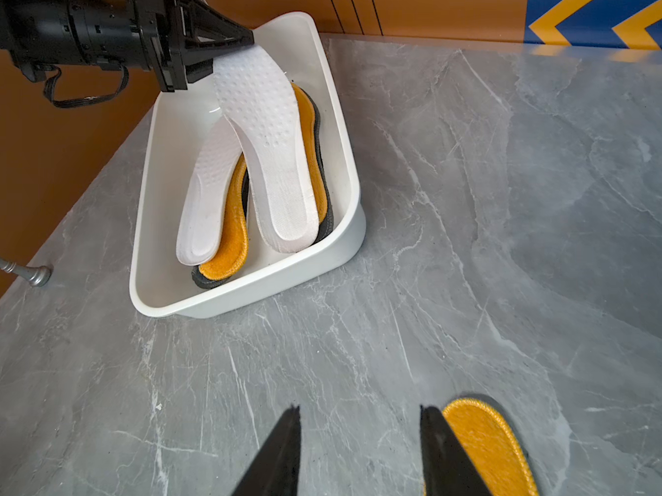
Query: Camera-to-storage box at (255, 293) range? A rough figure will do.
Result: roughly 33 cm
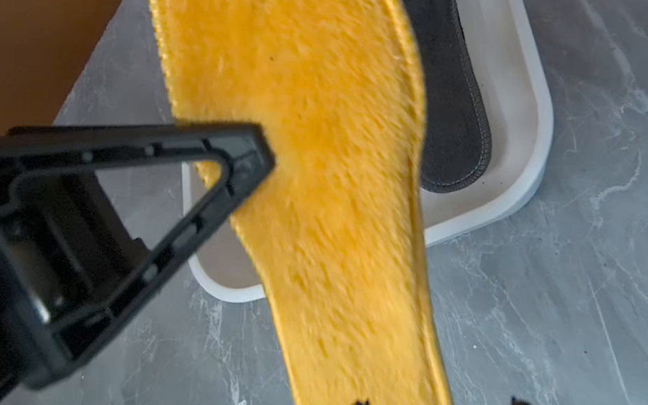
Query: Camera-to-surface at (349, 345) range? A rough figure will do.
Result: roughly 17 cm
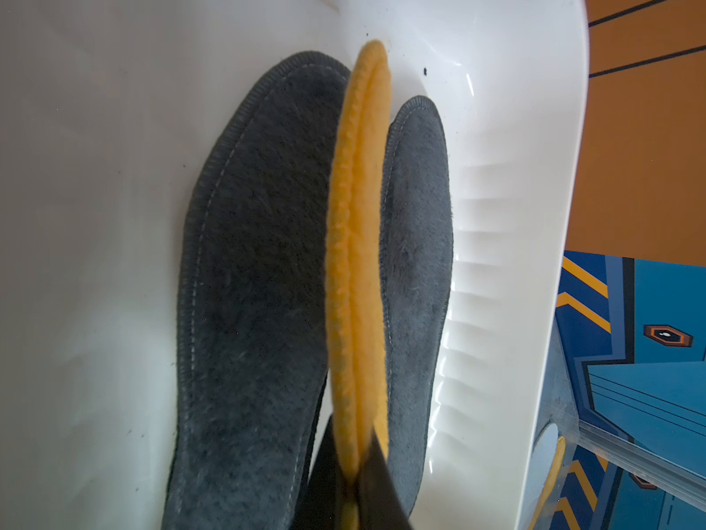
Query: Camera-to-tray at (509, 184) range? A rough figure will do.
Result: roughly 20 cm
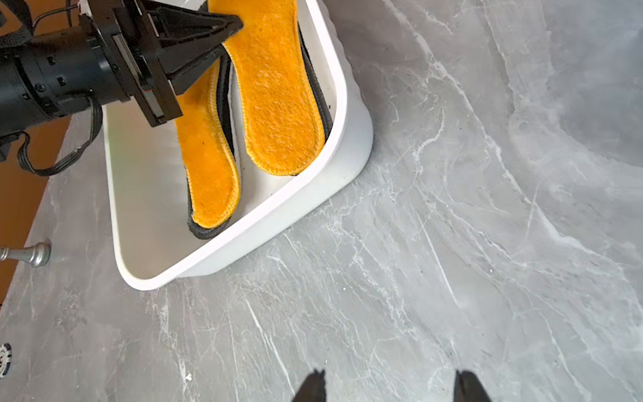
Query: Camera-to-grey table at (507, 134) range? A rough figure will do.
Result: roughly 25 cm
